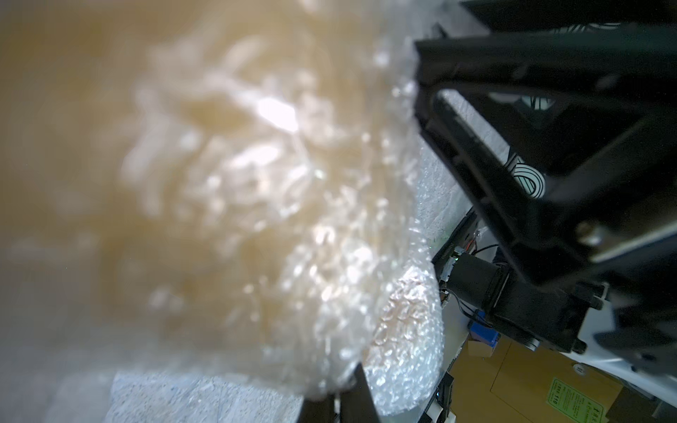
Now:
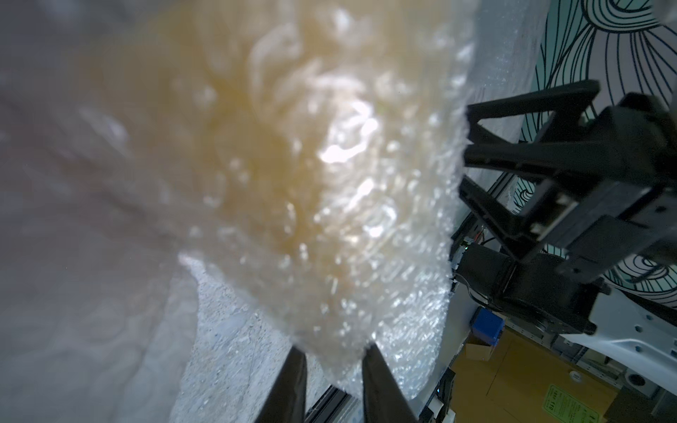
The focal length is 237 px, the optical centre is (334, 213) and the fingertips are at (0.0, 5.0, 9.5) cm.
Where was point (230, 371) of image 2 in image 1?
[193, 420]
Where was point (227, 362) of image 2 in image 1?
[189, 413]
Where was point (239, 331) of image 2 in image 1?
[200, 380]
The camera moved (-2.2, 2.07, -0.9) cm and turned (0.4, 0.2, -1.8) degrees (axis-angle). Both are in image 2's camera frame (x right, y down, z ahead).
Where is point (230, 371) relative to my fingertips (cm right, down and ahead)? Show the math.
Same point in image 1: (193, 420)
Lens distortion: small
Without the rotation = (193, 420) rotated by (-0.4, -0.2, 1.8) degrees = (184, 419)
Parallax in y = 419 − 371 = 48 px
Pixels from centre = 419 − 213 = 206 px
Depth = (focal length × move down − pixels from centre × move ahead) ÷ parallax = (237 × 2.07 − 206 × (-0.9)) ÷ 48 = (490.59 − (-185.4)) ÷ 48 = 675.99 ÷ 48 = 14.1 cm
Right of the camera ≈ -6.2 cm
Down from the camera ≈ 8.8 cm
From the fingertips = (right, down, depth) − fingertips = (-6.2, 8.8, 14.1) − (0.0, 5.0, 9.5) = (-6.2, 3.8, 4.6) cm
Between the fingers? no
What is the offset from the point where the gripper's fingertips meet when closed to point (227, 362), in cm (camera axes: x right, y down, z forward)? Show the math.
Same point in image 1: (189, 413)
Lens distortion: small
Without the rotation = (189, 413) rotated by (-0.4, -0.2, 1.8) degrees = (181, 412)
Parallax in y = 412 − 362 = 50 px
Pixels from centre = 412 − 213 = 199 px
Depth = (focal length × move down − pixels from centre × move ahead) ÷ parallax = (237 × 2.07 − 199 × (-0.9)) ÷ 50 = (490.59 − (-179.1)) ÷ 50 = 669.69 ÷ 50 = 13.4 cm
Right of the camera ≈ -6.1 cm
Down from the camera ≈ 7.9 cm
From the fingertips = (right, down, depth) − fingertips = (-6.1, 7.9, 13.4) − (0.0, 5.0, 9.5) = (-6.1, 2.9, 3.9) cm
Between the fingers? no
